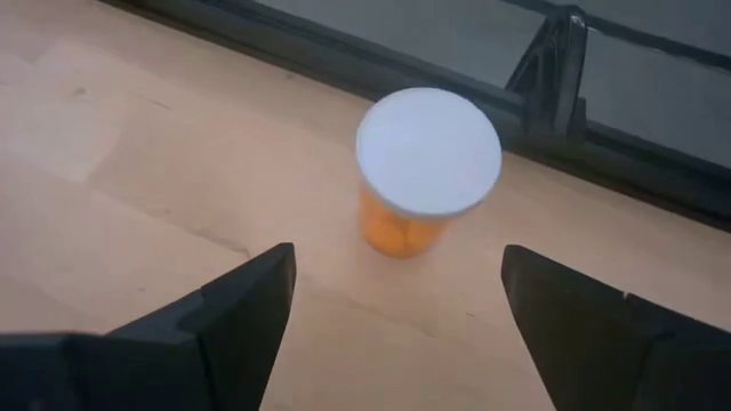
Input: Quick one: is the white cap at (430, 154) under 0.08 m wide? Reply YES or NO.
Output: YES
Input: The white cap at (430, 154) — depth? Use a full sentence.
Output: The camera is separated from the white cap at (430, 154) by 4.4 in.
